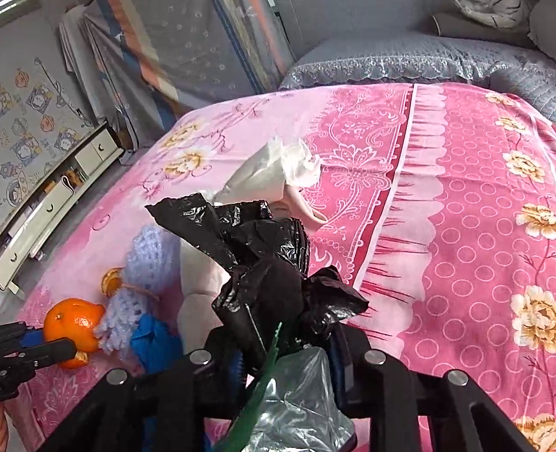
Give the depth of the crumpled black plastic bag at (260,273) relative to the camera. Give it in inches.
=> 4.1 inches
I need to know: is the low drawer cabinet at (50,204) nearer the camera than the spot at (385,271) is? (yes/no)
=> no
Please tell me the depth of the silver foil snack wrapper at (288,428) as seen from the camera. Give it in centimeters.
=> 6.5 centimeters
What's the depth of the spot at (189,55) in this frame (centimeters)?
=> 167.1 centimeters
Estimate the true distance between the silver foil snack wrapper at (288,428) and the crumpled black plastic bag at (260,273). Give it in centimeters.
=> 5.7 centimeters
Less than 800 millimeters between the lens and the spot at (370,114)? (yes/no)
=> yes
